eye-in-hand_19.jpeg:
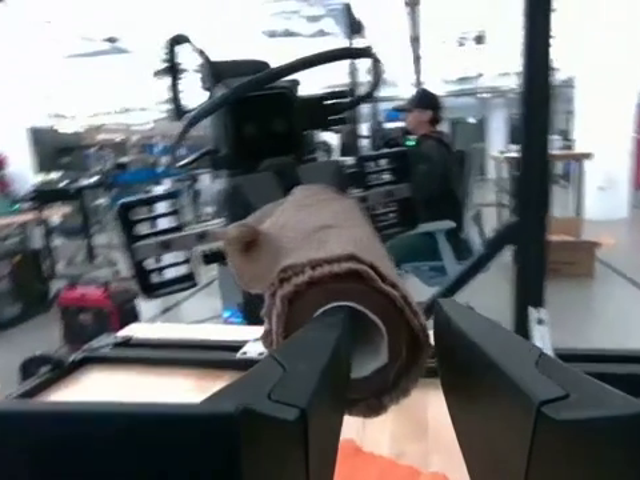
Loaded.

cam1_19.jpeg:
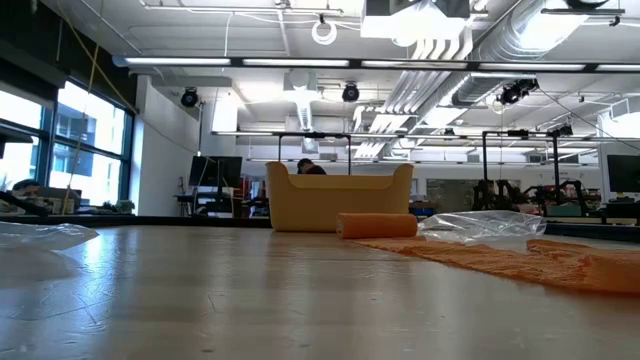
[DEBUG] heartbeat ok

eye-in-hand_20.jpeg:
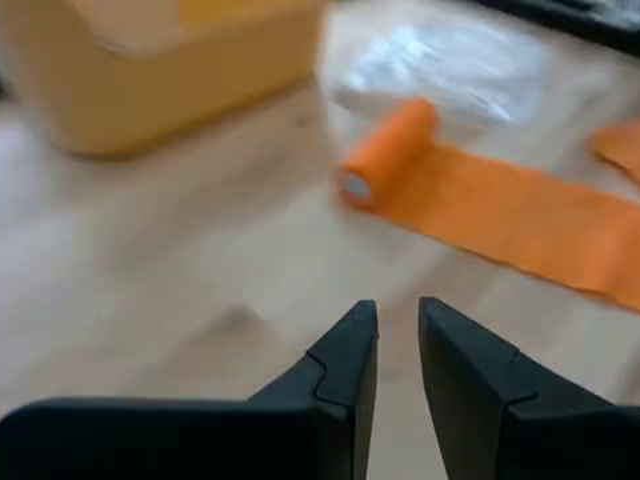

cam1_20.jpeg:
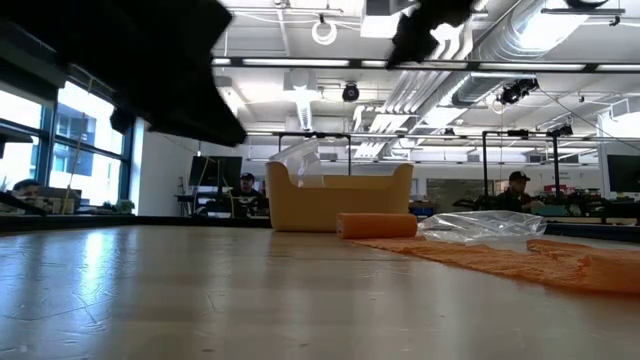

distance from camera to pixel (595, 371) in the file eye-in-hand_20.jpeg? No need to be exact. Roughly 0.2 metres.
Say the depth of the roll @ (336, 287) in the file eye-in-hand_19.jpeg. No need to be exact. Roughly 0.1 metres.
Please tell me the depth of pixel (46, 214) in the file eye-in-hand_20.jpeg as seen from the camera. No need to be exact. Roughly 0.3 metres.
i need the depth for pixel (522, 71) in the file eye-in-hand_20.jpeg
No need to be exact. Roughly 0.4 metres.
